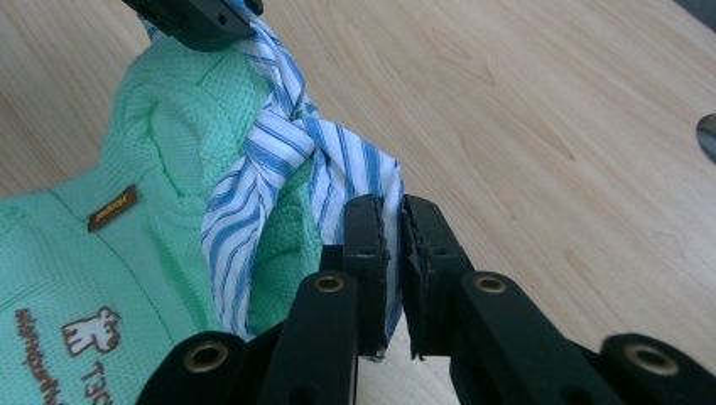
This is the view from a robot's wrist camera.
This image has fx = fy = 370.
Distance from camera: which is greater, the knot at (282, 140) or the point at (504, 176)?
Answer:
The point at (504, 176)
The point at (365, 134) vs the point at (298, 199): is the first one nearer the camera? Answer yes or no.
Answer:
No
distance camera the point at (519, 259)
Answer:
~8.1 inches
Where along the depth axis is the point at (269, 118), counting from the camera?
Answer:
~3.8 inches
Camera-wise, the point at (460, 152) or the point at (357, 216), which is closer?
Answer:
The point at (357, 216)
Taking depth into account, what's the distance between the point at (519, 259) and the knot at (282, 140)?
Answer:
~6.4 inches
